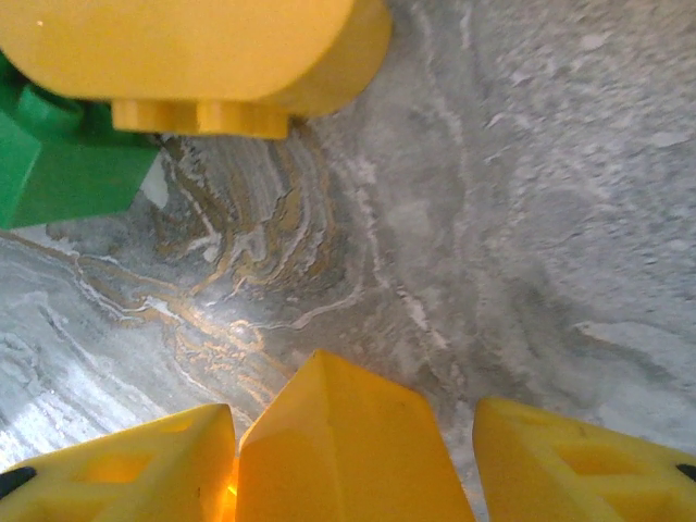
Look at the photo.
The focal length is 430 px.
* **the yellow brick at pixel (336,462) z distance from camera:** 6.6 centimetres.
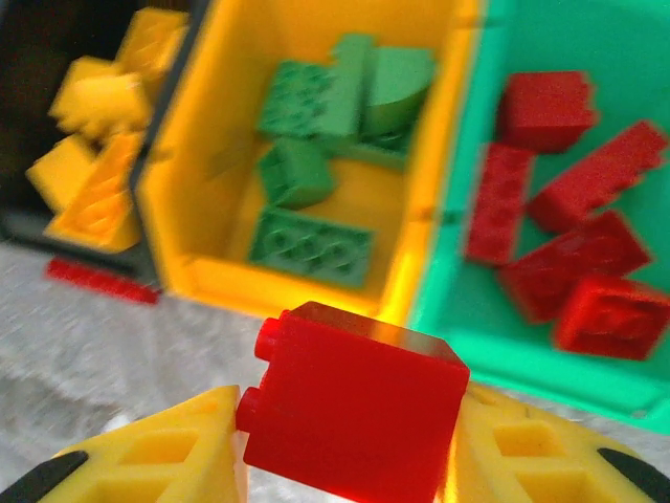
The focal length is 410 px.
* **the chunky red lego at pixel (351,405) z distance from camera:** 7.7 centimetres.
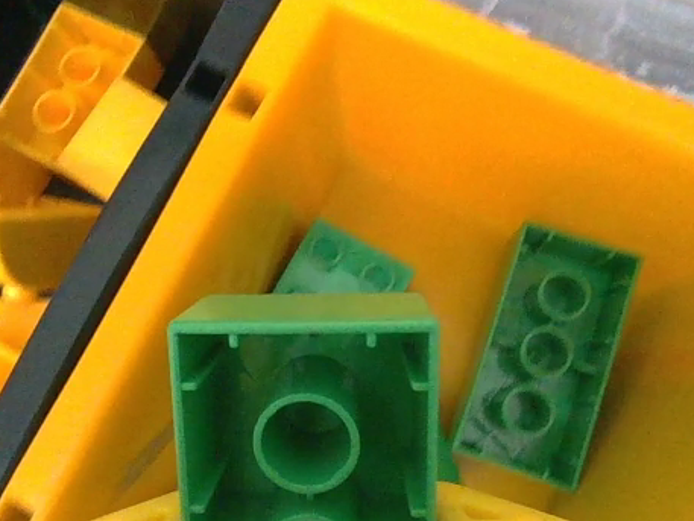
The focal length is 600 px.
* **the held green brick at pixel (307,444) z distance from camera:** 8.1 centimetres.
